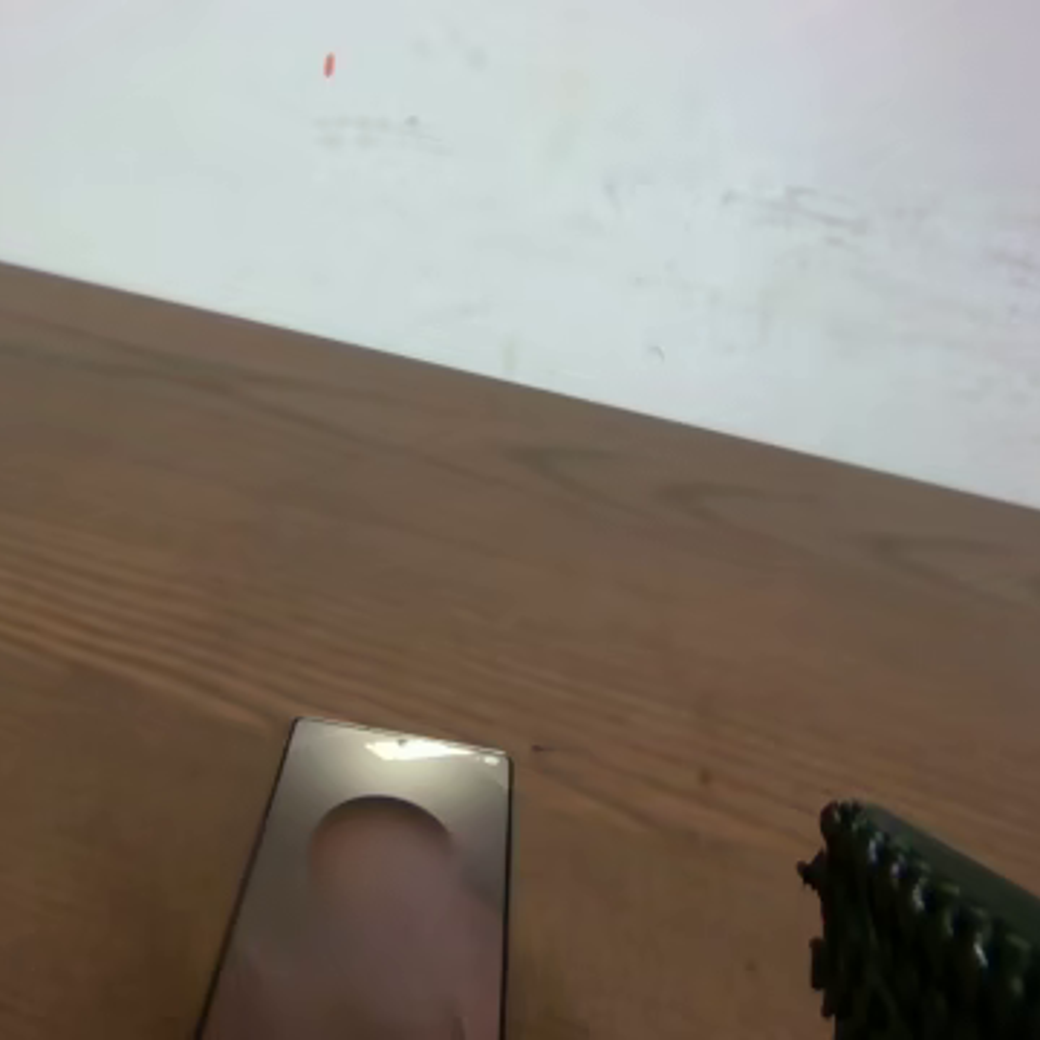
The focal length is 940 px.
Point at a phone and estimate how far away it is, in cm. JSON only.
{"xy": [362, 954], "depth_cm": 26.4}
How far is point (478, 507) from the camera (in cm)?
48.3
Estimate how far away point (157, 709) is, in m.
0.330
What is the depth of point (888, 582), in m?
0.490
